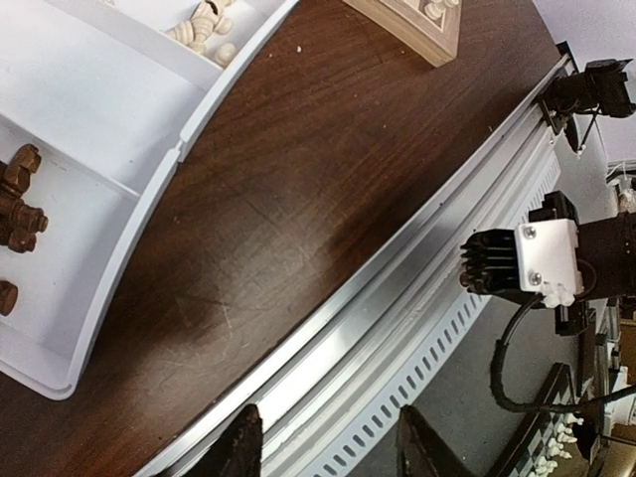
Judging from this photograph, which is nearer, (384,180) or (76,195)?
(76,195)

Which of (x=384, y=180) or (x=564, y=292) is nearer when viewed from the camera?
(x=564, y=292)

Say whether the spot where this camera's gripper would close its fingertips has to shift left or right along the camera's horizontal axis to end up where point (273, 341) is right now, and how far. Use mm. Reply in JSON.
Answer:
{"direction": "left", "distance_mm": 35}

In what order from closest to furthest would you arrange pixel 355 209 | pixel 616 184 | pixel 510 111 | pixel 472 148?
pixel 355 209, pixel 472 148, pixel 510 111, pixel 616 184

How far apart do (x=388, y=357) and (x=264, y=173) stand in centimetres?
16.4

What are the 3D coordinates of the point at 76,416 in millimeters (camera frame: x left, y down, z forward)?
(150, 100, 144)

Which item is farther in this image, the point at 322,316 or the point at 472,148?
the point at 472,148

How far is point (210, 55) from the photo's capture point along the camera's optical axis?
18.0 centimetres

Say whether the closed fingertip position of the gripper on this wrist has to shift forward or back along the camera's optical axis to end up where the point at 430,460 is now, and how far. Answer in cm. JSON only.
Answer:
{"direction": "back", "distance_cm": 3.1}

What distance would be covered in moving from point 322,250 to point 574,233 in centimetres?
17.1

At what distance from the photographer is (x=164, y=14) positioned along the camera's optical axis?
16.3 centimetres

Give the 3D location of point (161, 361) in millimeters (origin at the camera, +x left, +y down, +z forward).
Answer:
(97, 66, 172)

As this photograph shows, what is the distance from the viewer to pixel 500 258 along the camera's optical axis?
16.0 centimetres

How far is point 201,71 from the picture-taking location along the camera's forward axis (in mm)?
161

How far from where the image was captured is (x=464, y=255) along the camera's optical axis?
177 millimetres

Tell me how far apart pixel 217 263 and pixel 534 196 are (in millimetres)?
379

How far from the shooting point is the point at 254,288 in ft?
0.661

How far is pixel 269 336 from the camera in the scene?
0.206 meters

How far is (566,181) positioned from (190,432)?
1.880 feet

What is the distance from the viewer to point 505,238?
16.3 centimetres

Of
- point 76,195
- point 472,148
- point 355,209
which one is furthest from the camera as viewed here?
point 472,148

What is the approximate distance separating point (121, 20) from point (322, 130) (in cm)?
15.1

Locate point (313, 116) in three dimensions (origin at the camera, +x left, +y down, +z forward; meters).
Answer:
(0.009, -0.092, 0.220)

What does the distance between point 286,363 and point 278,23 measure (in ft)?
0.713

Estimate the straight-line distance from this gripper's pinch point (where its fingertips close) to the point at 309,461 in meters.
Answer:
0.162

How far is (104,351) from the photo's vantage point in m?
0.156

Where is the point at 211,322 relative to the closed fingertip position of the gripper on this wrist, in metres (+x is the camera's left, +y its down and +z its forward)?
(0.070, -0.009, 0.095)
